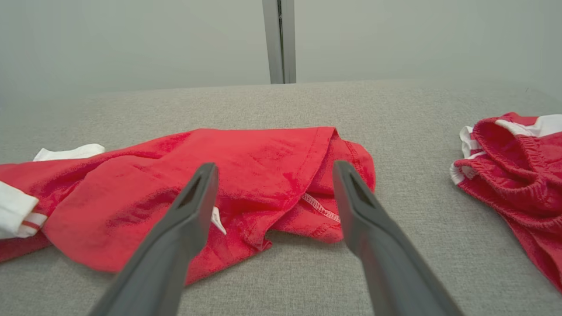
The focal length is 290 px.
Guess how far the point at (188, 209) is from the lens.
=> ~83 mm
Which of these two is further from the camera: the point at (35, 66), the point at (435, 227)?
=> The point at (35, 66)
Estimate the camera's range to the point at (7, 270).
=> ~240 mm
